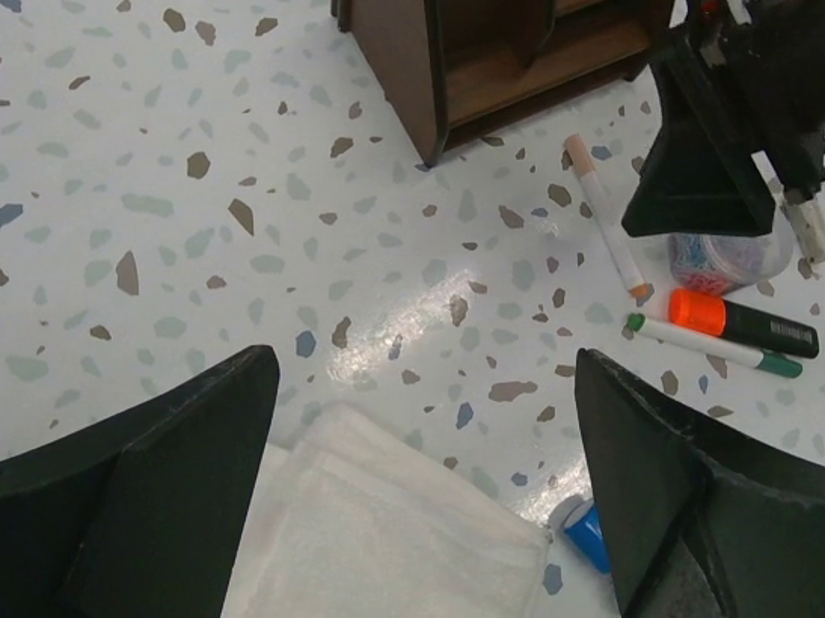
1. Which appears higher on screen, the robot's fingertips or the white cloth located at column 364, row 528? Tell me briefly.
The robot's fingertips are higher in the photo.
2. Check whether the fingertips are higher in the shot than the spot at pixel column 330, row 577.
Yes.
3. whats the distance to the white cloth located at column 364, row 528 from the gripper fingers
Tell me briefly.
About 18.8 cm.
